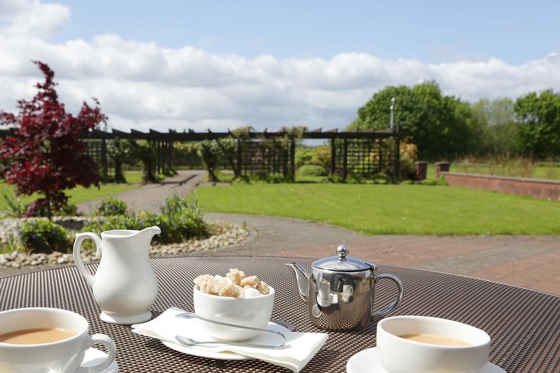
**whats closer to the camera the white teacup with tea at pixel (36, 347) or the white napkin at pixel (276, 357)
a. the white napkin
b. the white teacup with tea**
b. the white teacup with tea

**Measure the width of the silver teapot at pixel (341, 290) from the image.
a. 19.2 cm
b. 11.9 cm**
b. 11.9 cm

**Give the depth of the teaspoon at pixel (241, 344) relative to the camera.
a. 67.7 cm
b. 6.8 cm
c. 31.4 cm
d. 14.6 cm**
a. 67.7 cm

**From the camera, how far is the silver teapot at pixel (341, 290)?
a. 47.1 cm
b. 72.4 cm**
b. 72.4 cm

